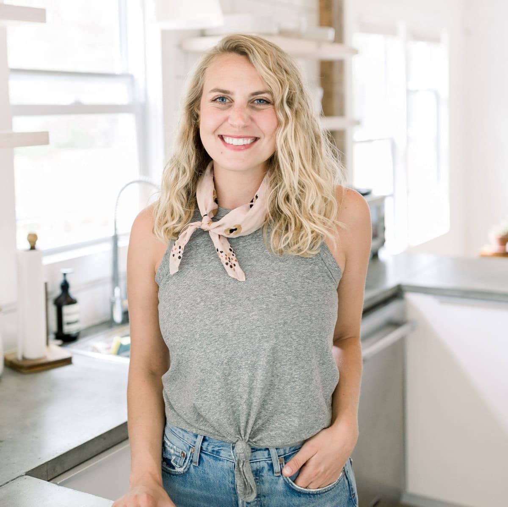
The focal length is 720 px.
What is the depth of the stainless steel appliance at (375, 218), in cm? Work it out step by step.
Endpoints: (361, 189), (376, 257)
True size ≈ 33.5 cm
Size in pixels = √((376 - 361)² + (257 - 189)²) = 70 px
Depth = focal length × true size / size in pixels = 720 × 33.5 / 70 = 344.6 cm
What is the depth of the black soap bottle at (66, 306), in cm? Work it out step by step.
Endpoints: (65, 269), (67, 342)
True size ≈ 25.3 cm
Size in pixels = √((67 - 65)² + (342 - 269)²) = 73 px
Depth = focal length × true size / size in pixels = 720 × 25.3 / 73 = 249.5 cm
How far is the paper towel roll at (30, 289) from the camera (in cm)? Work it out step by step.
Endpoints: (32, 233), (32, 360)
True size ≈ 37.9 cm
Size in pixels = 360 - 233 = 127 px
Depth = focal length × true size / size in pixels = 720 × 37.9 / 127 = 214.9 cm
